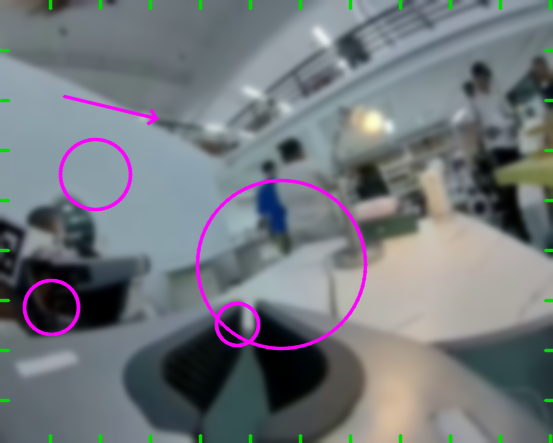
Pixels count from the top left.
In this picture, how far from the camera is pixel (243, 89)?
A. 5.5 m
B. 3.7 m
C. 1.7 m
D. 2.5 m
A
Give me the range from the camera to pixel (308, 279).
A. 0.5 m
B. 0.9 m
A
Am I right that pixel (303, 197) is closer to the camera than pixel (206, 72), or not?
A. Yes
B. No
A
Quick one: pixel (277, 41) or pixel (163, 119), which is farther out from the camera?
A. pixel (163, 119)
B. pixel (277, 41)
A
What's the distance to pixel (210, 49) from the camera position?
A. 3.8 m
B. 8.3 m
A
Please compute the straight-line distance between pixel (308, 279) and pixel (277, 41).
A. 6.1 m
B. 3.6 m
A
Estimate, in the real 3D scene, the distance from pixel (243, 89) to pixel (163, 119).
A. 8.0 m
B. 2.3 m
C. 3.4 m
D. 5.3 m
C
